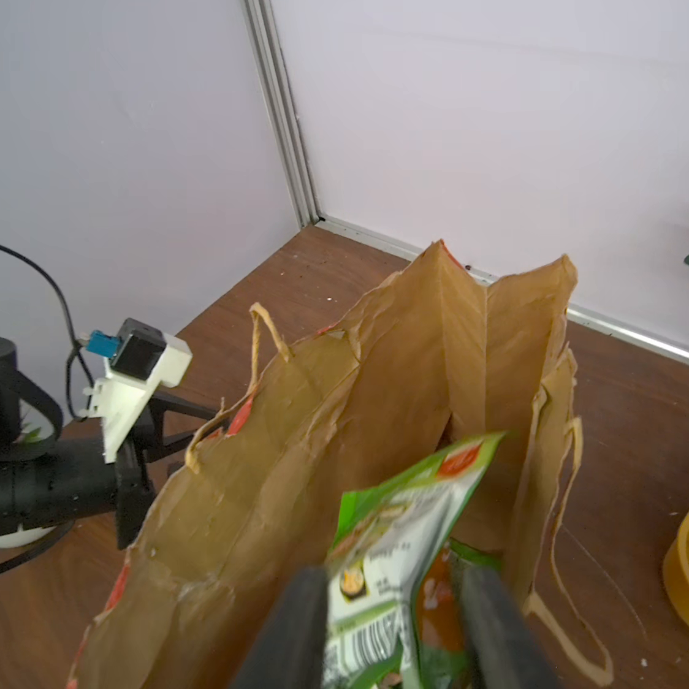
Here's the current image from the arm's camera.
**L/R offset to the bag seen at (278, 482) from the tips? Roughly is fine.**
Close to 0.06 meters to the left.

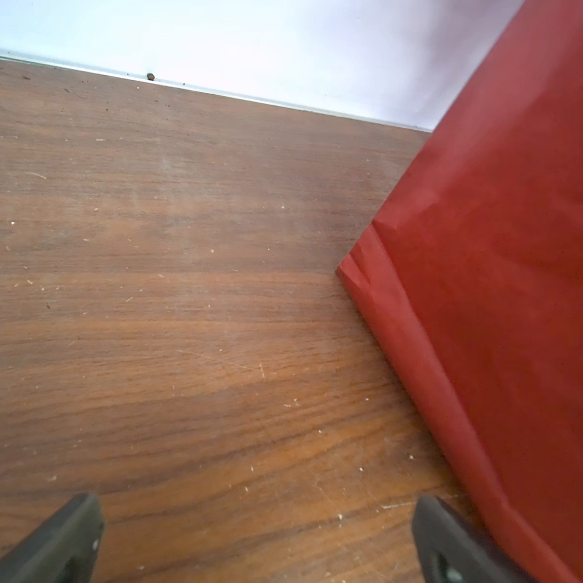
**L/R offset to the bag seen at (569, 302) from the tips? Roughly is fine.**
Close to 0.13 meters to the right.

